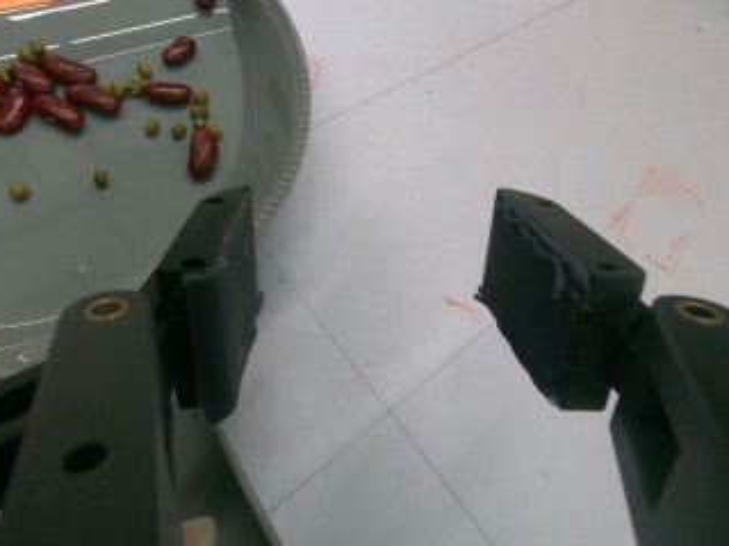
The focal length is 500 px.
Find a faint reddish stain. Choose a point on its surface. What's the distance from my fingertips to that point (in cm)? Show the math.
Where the fingertips would meet: at (363, 251), depth ≈ 10.8 cm
Faint reddish stain: at (654, 221), depth ≈ 18.6 cm
Ahead = object depth − fingertip depth = 18.6 − 10.8 = 7.8 cm
Right of the fingertips ≈ 11.4 cm
Down from the fingertips ≈ -1.5 cm
Straight-line distance = √(ahead² + right² + down²) = √(7.8² + 11.4² + (-1.5)²) = 13.9 cm
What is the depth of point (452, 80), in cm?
19.9
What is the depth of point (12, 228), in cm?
14.1
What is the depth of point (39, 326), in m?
0.131
